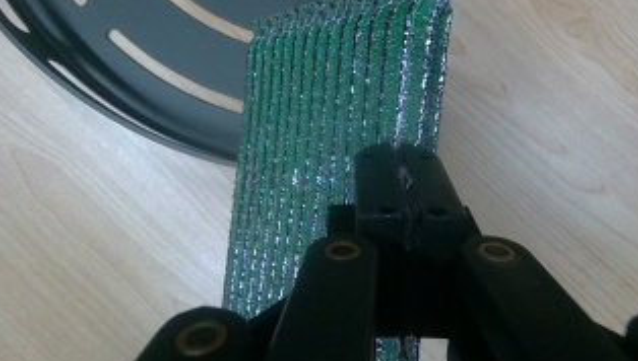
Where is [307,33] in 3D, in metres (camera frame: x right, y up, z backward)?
(-0.004, 0.054, -0.159)

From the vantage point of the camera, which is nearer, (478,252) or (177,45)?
(478,252)

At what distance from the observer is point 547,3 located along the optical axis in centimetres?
24.5

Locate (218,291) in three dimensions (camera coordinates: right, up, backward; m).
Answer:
(-0.058, -0.065, -0.266)

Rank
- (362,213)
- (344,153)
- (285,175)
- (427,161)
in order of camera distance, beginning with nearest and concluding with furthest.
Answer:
(362,213) → (427,161) → (344,153) → (285,175)

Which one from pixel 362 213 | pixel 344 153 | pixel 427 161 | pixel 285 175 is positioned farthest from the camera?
pixel 285 175

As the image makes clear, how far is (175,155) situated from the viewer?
0.262 meters

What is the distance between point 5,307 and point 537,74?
13.41 inches

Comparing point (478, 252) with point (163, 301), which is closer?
point (478, 252)

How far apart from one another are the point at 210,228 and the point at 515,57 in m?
0.204

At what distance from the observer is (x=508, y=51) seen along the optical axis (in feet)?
0.813

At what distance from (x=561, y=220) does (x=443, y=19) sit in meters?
0.194

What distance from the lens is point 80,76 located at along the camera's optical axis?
25.6 cm

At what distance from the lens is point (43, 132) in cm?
26.6

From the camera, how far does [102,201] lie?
26.6 centimetres

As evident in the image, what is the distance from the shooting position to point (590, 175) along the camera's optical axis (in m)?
0.250

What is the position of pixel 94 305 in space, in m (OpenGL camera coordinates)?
(-0.131, -0.073, -0.270)

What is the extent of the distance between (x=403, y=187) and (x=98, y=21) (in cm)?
24.0

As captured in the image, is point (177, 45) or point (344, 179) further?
point (177, 45)

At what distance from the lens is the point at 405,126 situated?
0.382 ft

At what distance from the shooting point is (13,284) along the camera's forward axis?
272mm

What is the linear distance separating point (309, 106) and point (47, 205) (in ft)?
0.639

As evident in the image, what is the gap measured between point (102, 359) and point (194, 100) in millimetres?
162
